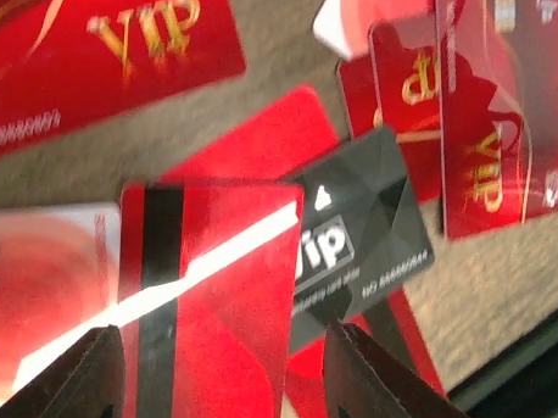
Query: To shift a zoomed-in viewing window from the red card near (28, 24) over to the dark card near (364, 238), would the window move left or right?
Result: right
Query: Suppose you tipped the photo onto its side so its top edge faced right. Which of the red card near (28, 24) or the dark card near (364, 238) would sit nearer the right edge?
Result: the red card
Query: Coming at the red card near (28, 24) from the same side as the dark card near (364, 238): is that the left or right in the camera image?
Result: right
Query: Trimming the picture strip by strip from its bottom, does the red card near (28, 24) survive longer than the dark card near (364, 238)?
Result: yes
